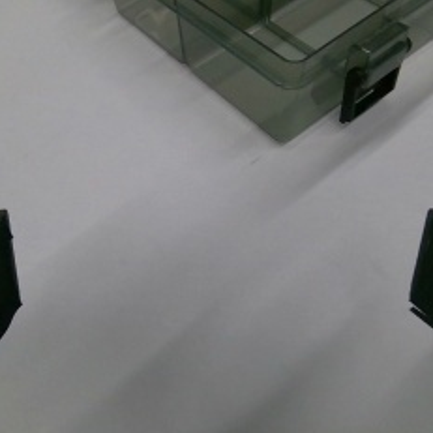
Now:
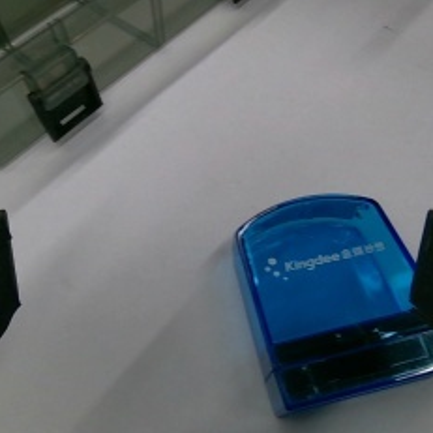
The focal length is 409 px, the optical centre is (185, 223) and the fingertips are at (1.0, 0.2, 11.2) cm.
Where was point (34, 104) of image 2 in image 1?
[350, 79]
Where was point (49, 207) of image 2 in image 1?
[343, 189]
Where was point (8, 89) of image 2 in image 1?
[343, 60]
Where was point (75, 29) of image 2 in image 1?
[407, 9]
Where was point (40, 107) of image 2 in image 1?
[356, 84]
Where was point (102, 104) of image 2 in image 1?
[393, 88]
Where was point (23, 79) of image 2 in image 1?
[355, 53]
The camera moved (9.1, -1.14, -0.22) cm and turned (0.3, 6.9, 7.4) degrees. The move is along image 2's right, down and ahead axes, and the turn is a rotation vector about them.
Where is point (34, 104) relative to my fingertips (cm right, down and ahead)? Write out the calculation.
Same point in image 1: (350, 79)
Lens distortion: small
With the camera's turn undone = (350, 79) rotated by (-0.3, -6.9, -7.4) degrees = (276, 71)
Parallax in x = 276 − 34 = 242 px
Pixels from centre = 276 − 185 = 91 px
Depth = (focal length × move right − pixels from centre × move ahead) ÷ parallax = (409 × 9.1 − 91 × (-0.22)) ÷ 242 = (3721.9 − (-20.02)) ÷ 242 = 3741.92 ÷ 242 = 15.5 cm
Right of the camera = (x − centre x) × depth ÷ focal length = (34 − 185) × 15.5 ÷ 409 = -5.7 cm
Down from the camera = (y − centre y) × depth ÷ focal length = (104 − 223) × 15.5 ÷ 409 = -4.5 cm
Offset = (right, down, depth) − fingertips = (-5.7, -4.5, 15.5) − (1.0, 0.2, 11.2) = (-6.7, -4.7, 4.3) cm
Would the fingertips close on that exact spot? no
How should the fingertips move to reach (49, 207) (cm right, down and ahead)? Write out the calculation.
Same point in image 1: (343, 189)
Lens distortion: small
With the camera's turn undone = (343, 189) rotated by (-0.3, -6.9, -7.4) degrees = (283, 176)
Parallax in x = 283 − 49 = 234 px
Pixels from centre = 283 − 185 = 98 px
Depth = (focal length × move right − pixels from centre × move ahead) ÷ parallax = (409 × 9.1 − 98 × (-0.22)) ÷ 234 = (3721.9 − (-21.56)) ÷ 234 = 3743.46 ÷ 234 = 16.0 cm
Right of the camera = (x − centre x) × depth ÷ focal length = (49 − 185) × 16.0 ÷ 409 = -5.3 cm
Down from the camera = (y − centre y) × depth ÷ focal length = (207 − 223) × 16.0 ÷ 409 = -0.6 cm
Offset = (right, down, depth) − fingertips = (-5.3, -0.6, 16.0) − (1.0, 0.2, 11.2) = (-6.3, -0.8, 4.8) cm
Would the fingertips close on that exact spot? no
